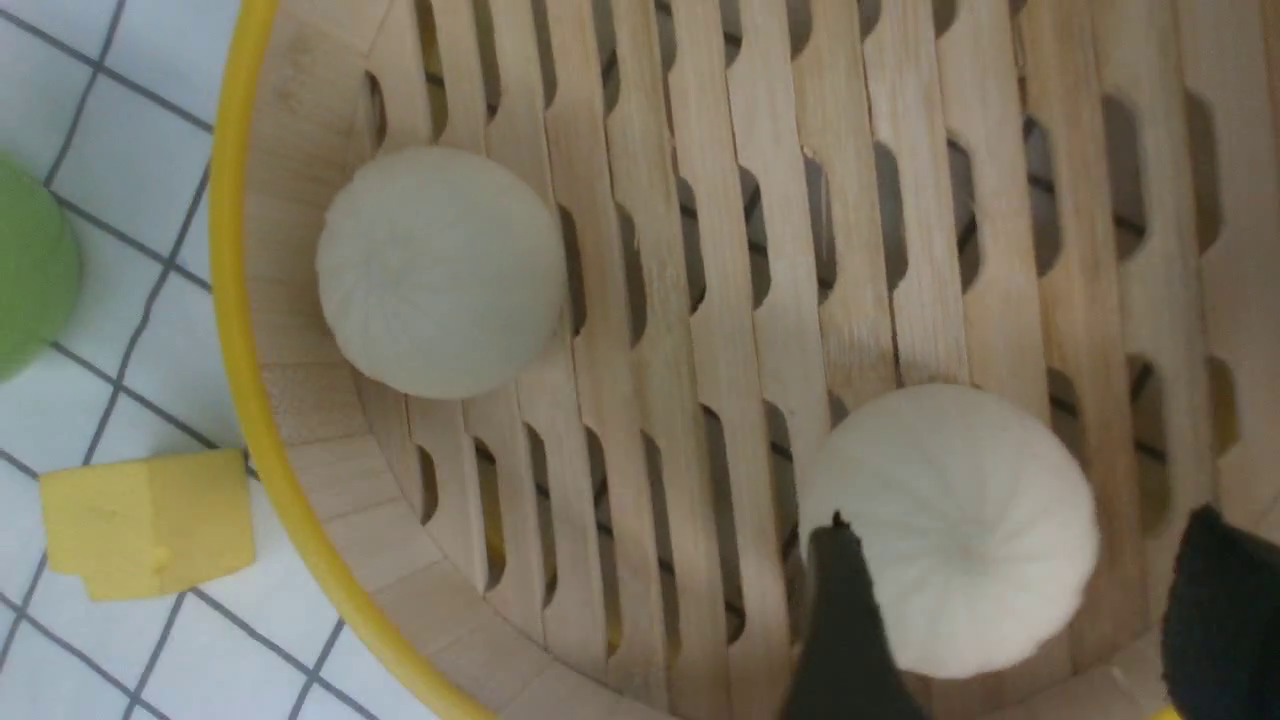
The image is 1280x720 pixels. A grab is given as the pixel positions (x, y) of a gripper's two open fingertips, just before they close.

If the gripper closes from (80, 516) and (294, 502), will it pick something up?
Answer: Yes

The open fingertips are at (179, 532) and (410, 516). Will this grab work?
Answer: No

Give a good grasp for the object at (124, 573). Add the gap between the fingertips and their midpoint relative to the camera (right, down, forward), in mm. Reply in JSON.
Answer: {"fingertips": [[160, 402], [206, 629]], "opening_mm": 66, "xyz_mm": [-136, 40, 261]}

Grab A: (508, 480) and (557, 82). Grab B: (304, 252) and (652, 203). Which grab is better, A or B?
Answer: A

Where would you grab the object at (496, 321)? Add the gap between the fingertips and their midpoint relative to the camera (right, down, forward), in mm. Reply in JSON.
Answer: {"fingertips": [[458, 438], [489, 113]], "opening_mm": 72, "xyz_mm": [-41, -22, 202]}

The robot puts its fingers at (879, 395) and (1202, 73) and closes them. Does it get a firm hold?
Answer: No

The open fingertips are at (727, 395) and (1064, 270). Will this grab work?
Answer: No

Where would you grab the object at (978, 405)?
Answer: [[784, 552], [1131, 447]]

